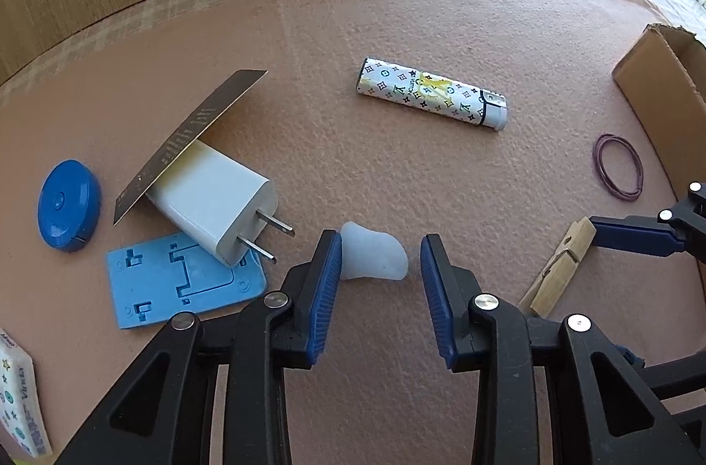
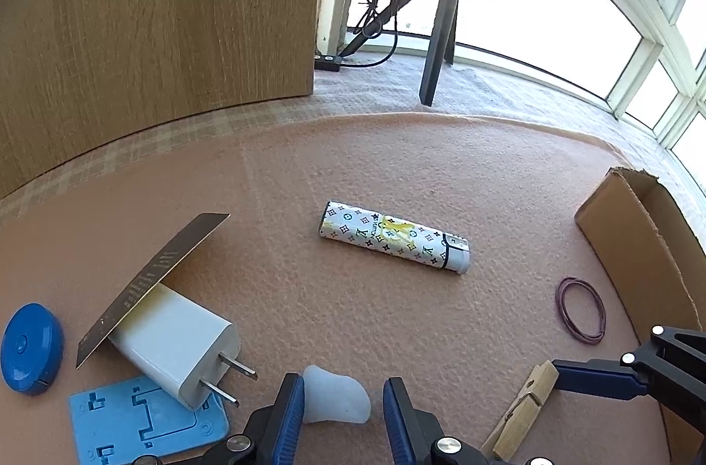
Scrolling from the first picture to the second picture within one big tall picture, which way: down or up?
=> Up.
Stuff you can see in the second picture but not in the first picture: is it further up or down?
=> Up.
